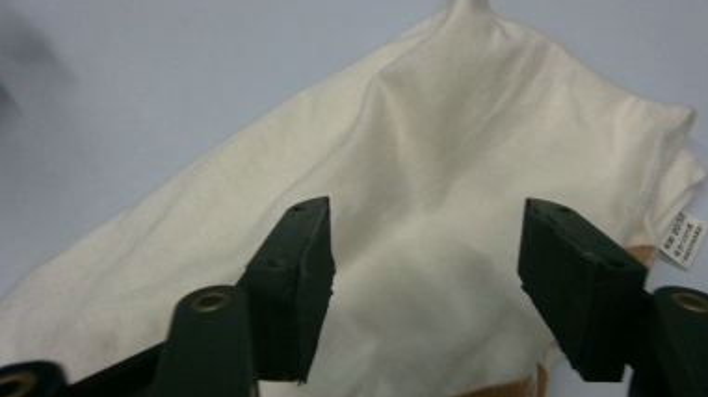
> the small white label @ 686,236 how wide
1.1 centimetres
